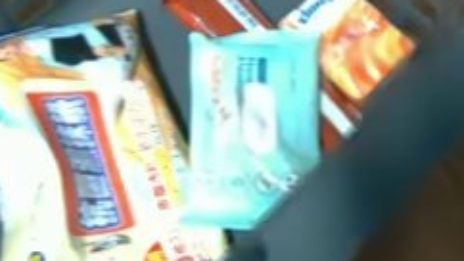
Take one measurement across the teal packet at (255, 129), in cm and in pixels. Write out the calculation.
Real size ≈ 7.7 cm
Endpoints: (190, 127), (317, 132)
Size in the image = sqrt((317 - 190)^2 + (132 - 127)^2) = 127 px
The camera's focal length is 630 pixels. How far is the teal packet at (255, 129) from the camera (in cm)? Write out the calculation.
Depth = focal length * real size / size in the image = 630 * 7.7 / 127 = 38.2 cm
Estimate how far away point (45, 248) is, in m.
0.343
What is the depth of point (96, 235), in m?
0.357
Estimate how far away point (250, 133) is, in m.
0.367
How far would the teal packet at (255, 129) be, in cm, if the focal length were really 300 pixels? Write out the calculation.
Depth = focal length * real size / size in the image = 300 * 7.7 / 127 = 18.2 cm
